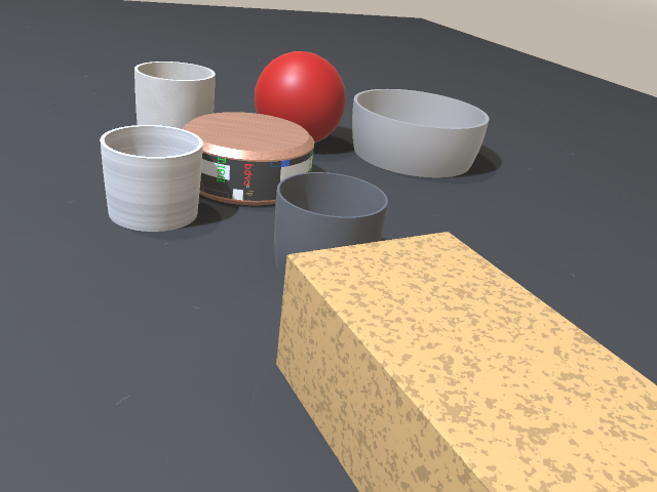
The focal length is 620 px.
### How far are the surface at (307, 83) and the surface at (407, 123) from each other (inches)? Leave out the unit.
3

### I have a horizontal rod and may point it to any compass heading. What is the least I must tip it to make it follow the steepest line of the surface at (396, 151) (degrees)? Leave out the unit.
81

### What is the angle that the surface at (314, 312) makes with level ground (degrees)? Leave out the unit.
90

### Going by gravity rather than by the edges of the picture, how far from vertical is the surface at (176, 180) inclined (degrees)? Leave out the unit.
3

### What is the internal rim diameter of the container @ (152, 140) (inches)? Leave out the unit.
2

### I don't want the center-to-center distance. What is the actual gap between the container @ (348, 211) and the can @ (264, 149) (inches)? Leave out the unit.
2

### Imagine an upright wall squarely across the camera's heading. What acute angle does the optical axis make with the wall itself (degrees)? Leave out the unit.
62

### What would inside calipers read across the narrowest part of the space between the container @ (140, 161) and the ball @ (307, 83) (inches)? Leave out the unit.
4

